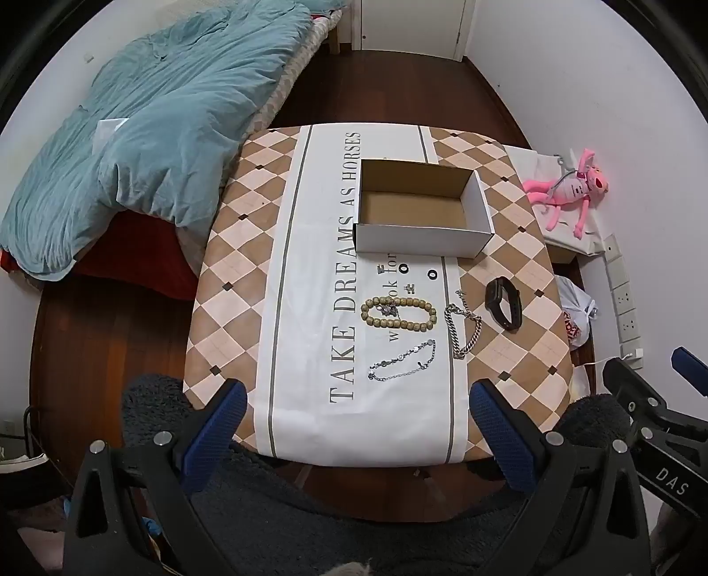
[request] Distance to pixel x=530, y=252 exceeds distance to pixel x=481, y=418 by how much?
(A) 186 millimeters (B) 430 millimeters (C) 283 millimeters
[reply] C
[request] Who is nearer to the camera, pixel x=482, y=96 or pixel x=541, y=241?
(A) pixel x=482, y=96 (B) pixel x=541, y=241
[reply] B
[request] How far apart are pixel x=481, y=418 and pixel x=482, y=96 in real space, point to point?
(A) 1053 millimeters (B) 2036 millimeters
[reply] B
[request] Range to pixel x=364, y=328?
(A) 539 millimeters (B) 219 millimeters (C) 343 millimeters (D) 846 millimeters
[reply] C
